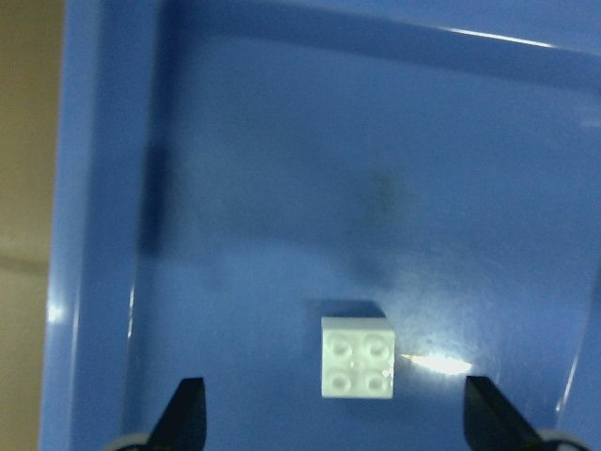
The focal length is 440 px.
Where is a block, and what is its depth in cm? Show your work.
Pixel: (358, 345)
Edge pixels: (357, 318), (357, 397)
Size in pixels = 397 - 318 = 79 px
Physical size ≈ 4.0 cm
Distance = focal length × physical size / size in pixels = 440 × 4.0 / 79 = 22.3 cm
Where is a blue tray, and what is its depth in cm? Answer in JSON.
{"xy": [278, 166], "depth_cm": 23.5}
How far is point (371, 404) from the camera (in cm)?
25.4
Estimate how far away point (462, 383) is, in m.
0.251
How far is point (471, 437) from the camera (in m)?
0.139
